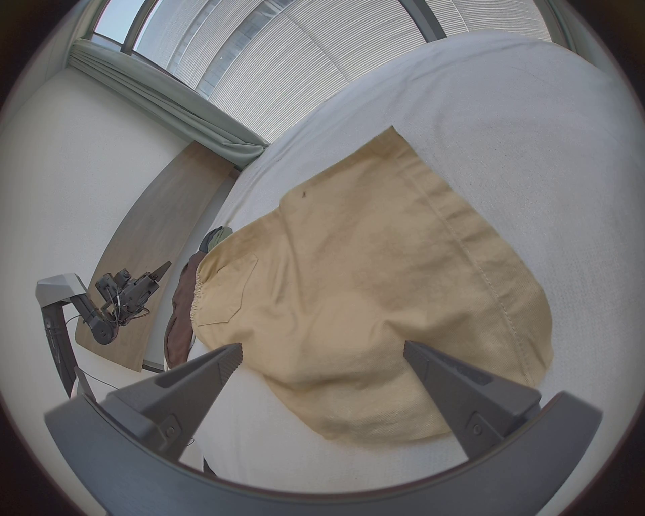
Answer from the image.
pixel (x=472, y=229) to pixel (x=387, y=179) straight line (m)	0.09
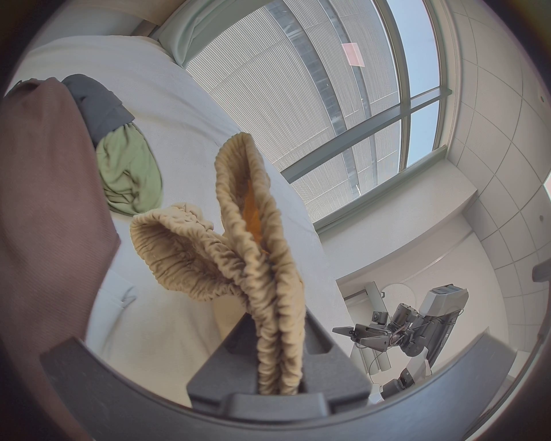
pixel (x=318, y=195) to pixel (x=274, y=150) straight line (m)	0.84
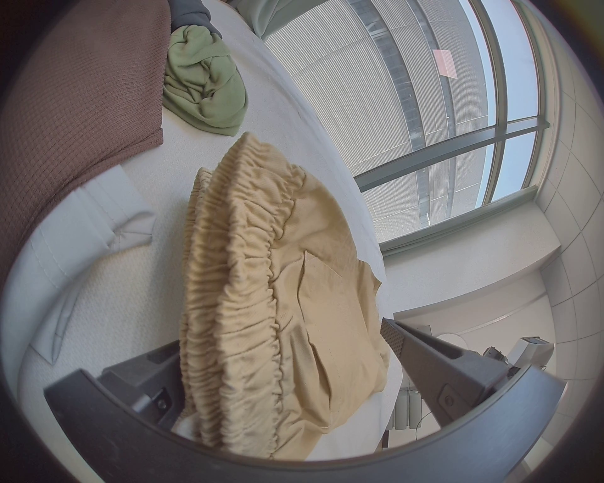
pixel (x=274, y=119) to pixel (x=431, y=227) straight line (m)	2.11
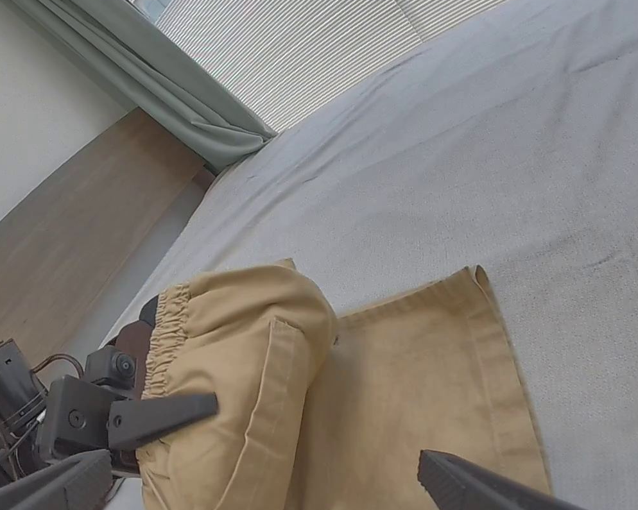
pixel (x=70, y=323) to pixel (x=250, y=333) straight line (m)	0.93
